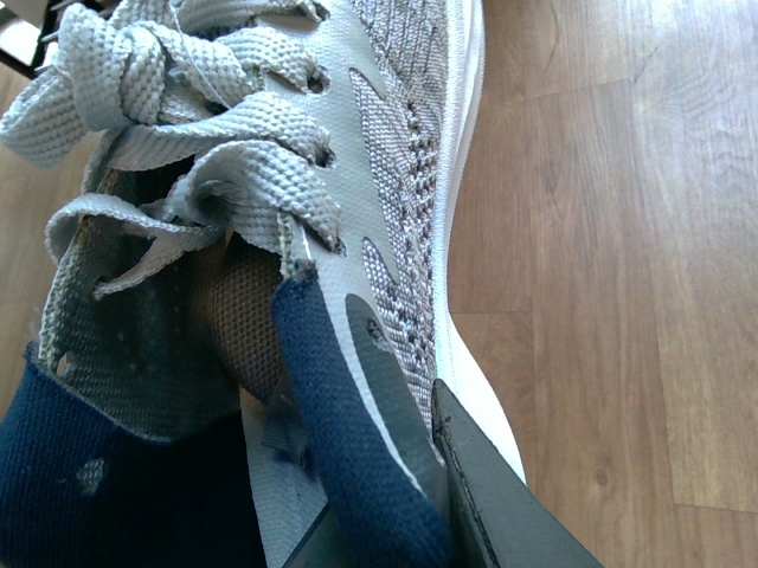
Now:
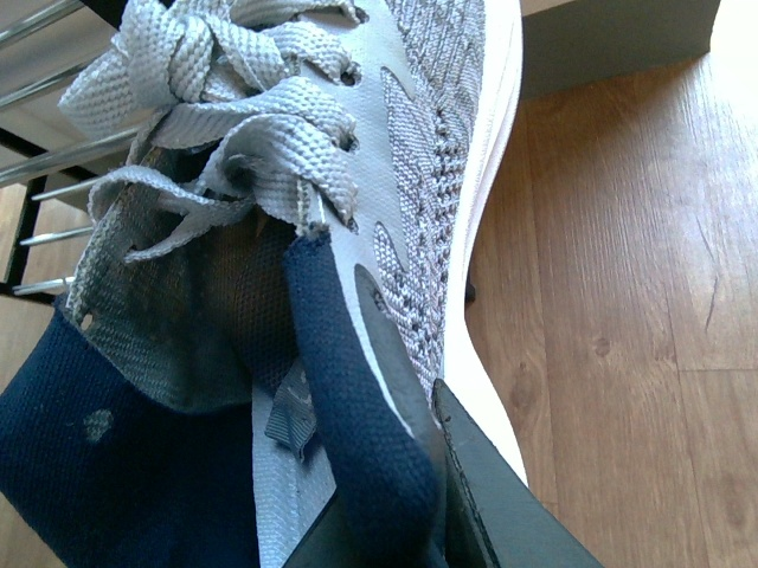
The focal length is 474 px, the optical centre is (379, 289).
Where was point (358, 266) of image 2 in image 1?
moved
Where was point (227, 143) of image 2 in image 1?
moved
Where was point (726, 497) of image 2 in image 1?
[732, 507]
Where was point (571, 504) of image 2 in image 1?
[568, 511]
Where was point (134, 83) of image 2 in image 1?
moved
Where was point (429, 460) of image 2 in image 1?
on the gripper
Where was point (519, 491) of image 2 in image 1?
on the gripper
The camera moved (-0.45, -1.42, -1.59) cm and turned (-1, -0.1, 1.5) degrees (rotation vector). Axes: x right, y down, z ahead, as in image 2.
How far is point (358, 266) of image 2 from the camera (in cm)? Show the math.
Same point in image 1: it moved, so can't triangulate
Depth by eye: about 7.0 cm
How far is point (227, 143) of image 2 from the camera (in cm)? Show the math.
Same point in image 1: it moved, so can't triangulate
Depth by eye: about 7.4 cm
